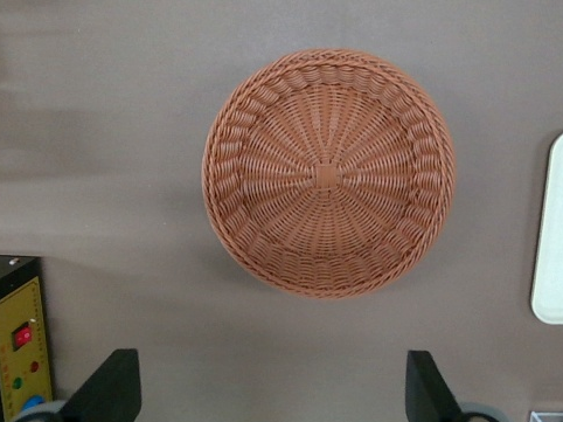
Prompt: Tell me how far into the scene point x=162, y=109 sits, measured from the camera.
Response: 57.0 centimeters

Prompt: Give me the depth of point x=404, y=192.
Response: 56.1 centimeters

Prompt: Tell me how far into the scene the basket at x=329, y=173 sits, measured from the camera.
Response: 56.1 centimeters

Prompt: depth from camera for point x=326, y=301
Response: 61.6 centimeters

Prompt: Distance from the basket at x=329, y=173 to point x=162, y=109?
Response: 22.2 centimeters

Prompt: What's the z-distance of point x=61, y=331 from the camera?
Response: 65.1 centimeters

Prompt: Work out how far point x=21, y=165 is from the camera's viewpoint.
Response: 60.0 centimeters

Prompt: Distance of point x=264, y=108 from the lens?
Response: 54.3 centimeters

